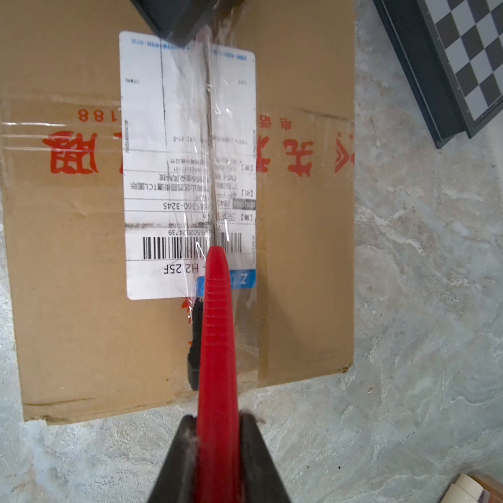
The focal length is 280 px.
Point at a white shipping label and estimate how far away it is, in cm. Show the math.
Pixel: (169, 107)
Edges: (123, 165), (255, 162)
Apparent size = sqrt((255 - 123)^2 + (165 - 162)^2) = 132 px
Physical size ≈ 7.3 cm
Depth = focal length * physical size / apparent size = 280 * 7.3 / 132 = 15.5 cm
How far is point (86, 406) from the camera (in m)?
0.148
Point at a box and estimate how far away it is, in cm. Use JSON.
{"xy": [102, 346], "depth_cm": 14.9}
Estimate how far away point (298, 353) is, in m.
0.175
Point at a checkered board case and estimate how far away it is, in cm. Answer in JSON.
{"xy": [476, 35], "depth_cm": 32.2}
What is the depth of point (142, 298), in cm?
15.3
